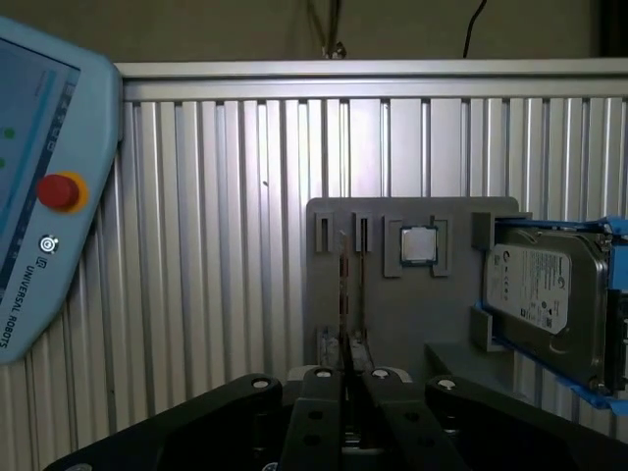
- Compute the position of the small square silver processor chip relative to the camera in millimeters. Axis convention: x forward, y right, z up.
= [361, 96, 0]
